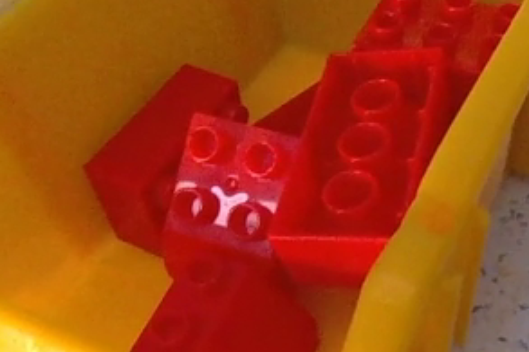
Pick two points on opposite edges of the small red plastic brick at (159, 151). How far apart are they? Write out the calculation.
True span ≈ 5.3 cm
Endpoints: (112, 224), (211, 73)
Apparent span = √((211 − 112)² + (224 − 73)²) = 181 px
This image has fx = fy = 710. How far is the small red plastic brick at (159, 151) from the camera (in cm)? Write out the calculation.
Depth = focal length × true span / apparent span = 710 × 5.3 / 181 = 20.8 cm
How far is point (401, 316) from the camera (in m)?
0.113
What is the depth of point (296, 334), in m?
0.181
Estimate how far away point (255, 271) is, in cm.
17.3
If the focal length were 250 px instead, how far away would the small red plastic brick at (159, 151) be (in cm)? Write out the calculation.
Depth = focal length × true span / apparent span = 250 × 5.3 / 181 = 7.3 cm
